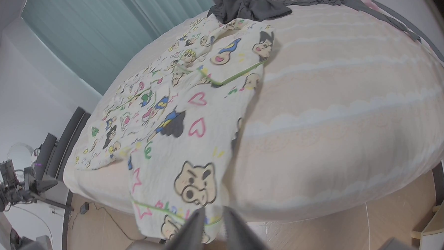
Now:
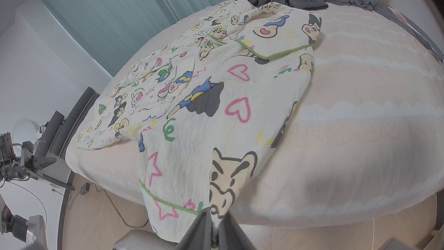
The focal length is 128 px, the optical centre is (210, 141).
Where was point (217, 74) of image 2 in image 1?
[181, 104]
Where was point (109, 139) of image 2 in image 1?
[105, 161]
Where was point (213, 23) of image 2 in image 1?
[187, 43]
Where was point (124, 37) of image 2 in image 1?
[109, 55]
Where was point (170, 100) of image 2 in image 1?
[151, 125]
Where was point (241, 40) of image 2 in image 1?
[201, 69]
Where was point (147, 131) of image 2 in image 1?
[135, 153]
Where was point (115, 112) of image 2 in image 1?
[107, 134]
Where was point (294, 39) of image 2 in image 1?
[245, 61]
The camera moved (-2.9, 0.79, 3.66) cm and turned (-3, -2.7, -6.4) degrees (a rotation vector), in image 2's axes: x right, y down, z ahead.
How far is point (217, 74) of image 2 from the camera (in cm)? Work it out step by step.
Same point in image 1: (181, 104)
Lens distortion: small
Corrected for the turn = (181, 104) rotated by (3, 2.7, 6.4) degrees = (192, 94)
Disparity in x = 192 - 217 = -25 px
Pixels from centre = 192 - 210 = -18 px
Depth = (focal length * move right - pixels from centre * move ahead) / disparity = (128 * (-2.9) - (-18) * 3.66) / (-25) = (-371.2 - (-65.88)) / (-25) = -305.32 / (-25) = 12.2 cm
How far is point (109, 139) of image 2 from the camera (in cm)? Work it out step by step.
Same point in image 1: (105, 161)
Lens distortion: too large to triangulate
Depth: about 19.8 cm
